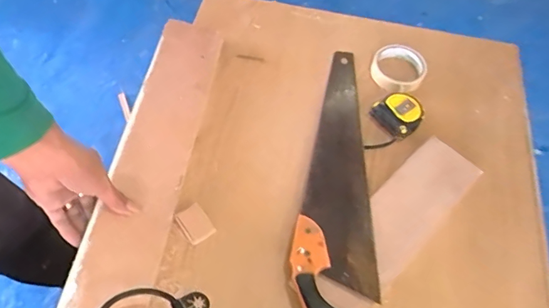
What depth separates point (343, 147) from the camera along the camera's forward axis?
69.5cm

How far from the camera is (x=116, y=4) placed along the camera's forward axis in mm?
1741

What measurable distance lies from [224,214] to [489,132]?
444 mm

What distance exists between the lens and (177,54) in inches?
29.73

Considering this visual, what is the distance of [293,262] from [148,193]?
8.47 inches

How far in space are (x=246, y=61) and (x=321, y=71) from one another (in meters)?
0.134

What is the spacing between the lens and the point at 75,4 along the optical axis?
175.9 cm

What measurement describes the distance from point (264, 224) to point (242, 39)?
1.162 ft

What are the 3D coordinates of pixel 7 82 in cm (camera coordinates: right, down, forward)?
(-25.3, -6.8, 42.4)

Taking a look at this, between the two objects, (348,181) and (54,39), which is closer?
(348,181)

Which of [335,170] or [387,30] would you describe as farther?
[387,30]

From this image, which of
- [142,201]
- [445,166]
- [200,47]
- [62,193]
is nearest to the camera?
[62,193]

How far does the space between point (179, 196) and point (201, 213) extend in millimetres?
44

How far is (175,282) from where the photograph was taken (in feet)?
1.877

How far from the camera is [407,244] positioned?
617 mm

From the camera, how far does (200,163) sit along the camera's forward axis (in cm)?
65.8

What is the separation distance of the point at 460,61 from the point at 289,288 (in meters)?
0.522

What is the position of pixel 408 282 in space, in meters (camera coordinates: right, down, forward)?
(0.179, 0.171, 0.594)

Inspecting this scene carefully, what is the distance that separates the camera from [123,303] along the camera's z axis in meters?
0.532

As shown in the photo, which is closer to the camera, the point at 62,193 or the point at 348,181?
the point at 62,193

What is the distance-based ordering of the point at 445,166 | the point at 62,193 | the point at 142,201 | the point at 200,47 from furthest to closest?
the point at 200,47, the point at 445,166, the point at 142,201, the point at 62,193

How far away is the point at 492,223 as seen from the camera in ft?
2.059

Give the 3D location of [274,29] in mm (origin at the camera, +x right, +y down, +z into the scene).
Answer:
(-1, -233, 832)
